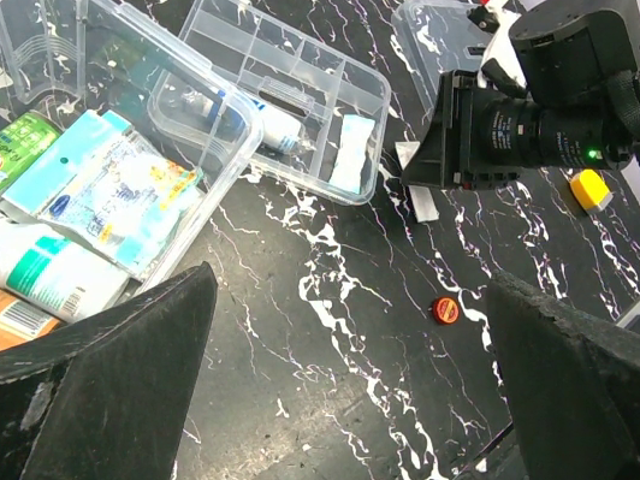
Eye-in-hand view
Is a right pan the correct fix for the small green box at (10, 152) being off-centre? no
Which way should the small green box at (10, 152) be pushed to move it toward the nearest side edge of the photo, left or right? left
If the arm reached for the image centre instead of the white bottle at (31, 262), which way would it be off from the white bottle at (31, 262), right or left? right
